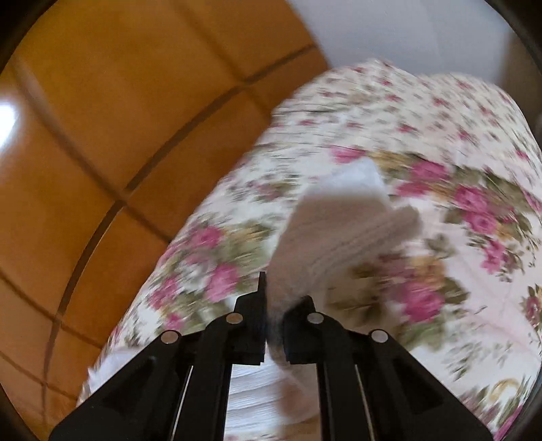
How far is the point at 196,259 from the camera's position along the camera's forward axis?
0.298 m

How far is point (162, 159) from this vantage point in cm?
38.2

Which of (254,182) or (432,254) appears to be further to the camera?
(254,182)

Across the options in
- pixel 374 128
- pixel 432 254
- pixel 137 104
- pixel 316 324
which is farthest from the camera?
pixel 137 104

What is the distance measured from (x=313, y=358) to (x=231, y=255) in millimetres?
213

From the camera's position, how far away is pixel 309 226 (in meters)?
0.136

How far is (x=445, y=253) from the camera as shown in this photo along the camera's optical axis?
0.124 m

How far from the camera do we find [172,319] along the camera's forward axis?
0.818 ft

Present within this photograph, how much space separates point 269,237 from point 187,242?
6.56 inches

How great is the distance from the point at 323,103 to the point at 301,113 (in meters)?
0.054

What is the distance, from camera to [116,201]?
343 mm

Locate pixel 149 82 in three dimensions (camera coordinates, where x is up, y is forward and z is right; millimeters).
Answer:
(304, 302, -254)

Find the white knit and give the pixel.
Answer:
[338, 234]

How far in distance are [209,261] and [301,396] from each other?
21.2cm

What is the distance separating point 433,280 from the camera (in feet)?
0.394

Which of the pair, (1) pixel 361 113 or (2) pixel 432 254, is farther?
(1) pixel 361 113

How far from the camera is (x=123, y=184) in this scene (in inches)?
13.52

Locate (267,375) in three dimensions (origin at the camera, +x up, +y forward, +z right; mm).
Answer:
(-126, 146, -3)
